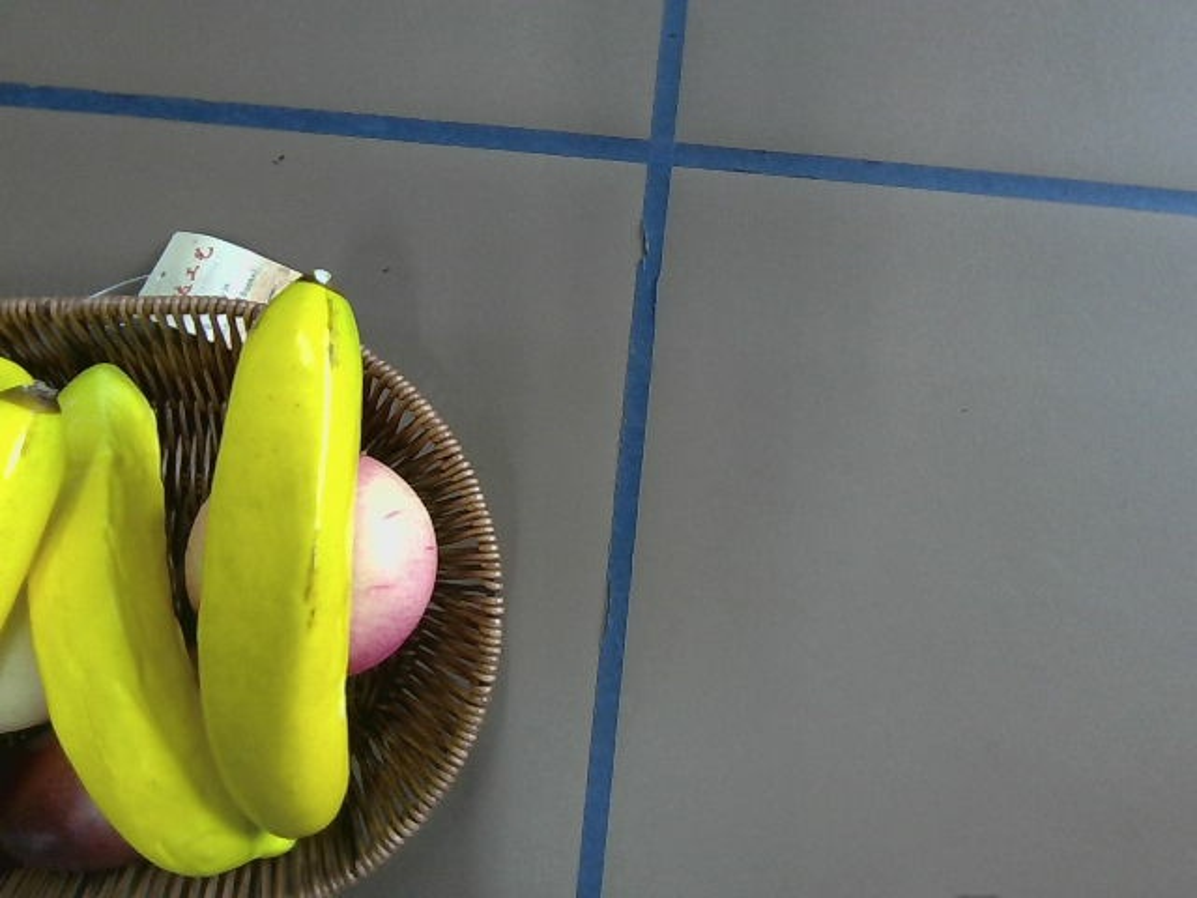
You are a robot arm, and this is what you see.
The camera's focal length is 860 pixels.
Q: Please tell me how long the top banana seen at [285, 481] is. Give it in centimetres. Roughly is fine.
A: 16
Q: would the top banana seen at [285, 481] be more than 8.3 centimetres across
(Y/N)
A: N
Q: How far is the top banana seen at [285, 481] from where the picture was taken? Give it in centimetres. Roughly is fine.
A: 23
